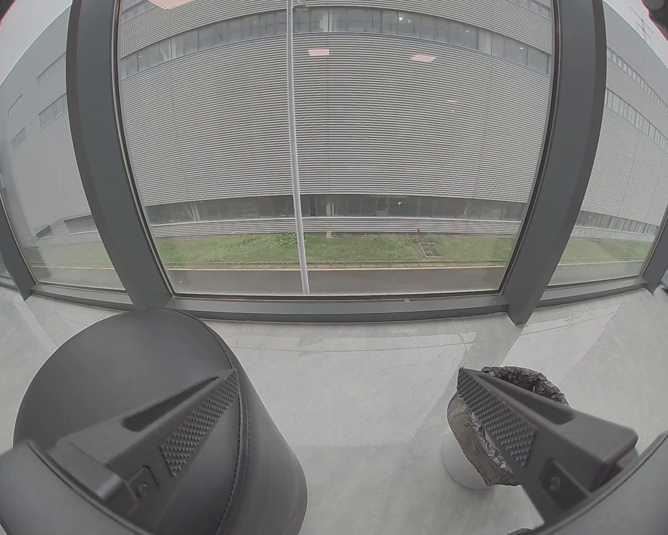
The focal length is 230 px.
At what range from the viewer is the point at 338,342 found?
76.0 centimetres

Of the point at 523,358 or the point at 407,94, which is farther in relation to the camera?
the point at 523,358

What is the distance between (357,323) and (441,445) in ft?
1.559

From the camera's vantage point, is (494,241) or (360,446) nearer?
(360,446)

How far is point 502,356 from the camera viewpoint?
65.5cm

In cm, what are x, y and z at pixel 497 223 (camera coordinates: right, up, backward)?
(58.9, 15.6, -70.9)

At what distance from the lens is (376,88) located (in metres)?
0.512

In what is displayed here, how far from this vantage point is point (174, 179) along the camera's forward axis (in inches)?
25.46

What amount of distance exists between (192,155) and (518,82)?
1.032 metres

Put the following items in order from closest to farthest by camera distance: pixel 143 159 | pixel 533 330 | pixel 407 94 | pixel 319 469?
pixel 319 469 < pixel 407 94 < pixel 143 159 < pixel 533 330

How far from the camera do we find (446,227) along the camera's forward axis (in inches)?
28.69

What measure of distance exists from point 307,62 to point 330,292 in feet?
2.435

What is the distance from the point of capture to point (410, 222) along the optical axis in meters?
0.722

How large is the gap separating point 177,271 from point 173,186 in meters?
0.348

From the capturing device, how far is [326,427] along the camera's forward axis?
528 mm

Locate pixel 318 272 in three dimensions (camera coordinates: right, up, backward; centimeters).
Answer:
(-5.6, -1.9, -82.7)

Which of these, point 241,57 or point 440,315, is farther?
point 440,315

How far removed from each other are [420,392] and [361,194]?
610 mm

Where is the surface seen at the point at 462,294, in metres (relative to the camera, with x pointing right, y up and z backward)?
(0.520, -0.113, -0.860)

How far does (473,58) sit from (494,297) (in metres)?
0.866

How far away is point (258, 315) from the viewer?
0.822 metres

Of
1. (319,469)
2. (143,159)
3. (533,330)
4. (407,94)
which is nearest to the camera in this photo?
(319,469)

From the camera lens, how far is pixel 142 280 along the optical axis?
2.349 ft
